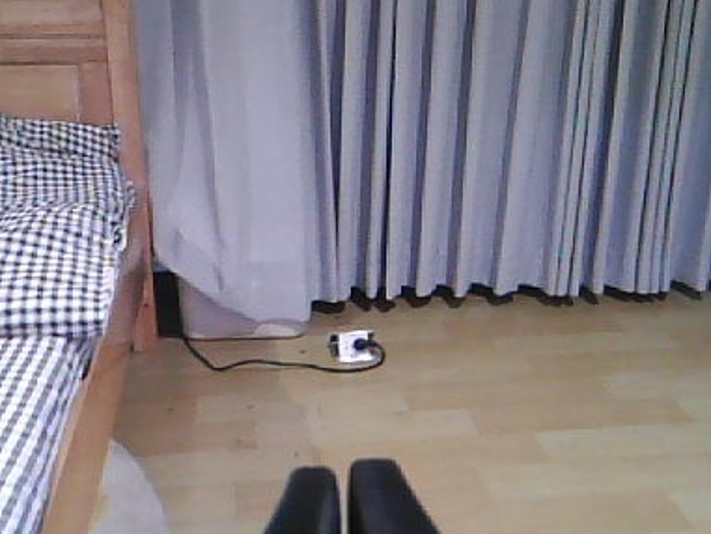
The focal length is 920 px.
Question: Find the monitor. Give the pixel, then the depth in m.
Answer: I don't see the monitor anywhere in the frame.

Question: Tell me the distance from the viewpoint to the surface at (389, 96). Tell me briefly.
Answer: 2.30 m.

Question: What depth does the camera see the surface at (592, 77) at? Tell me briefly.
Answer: The depth is 2.36 m.

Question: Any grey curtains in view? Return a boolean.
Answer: true

